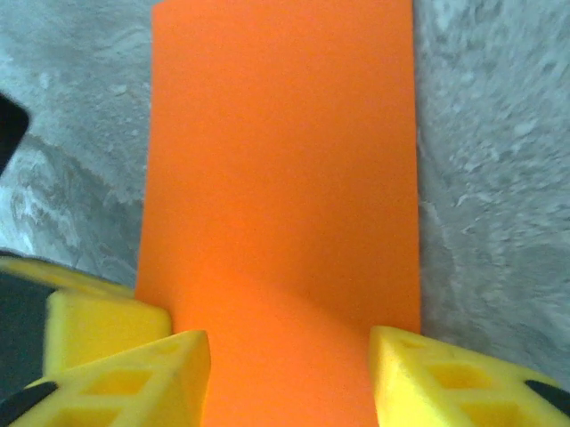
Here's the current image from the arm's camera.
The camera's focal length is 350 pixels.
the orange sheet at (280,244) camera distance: 0.11 meters
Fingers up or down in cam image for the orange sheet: up
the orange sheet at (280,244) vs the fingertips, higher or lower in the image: higher
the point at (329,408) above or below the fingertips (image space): below
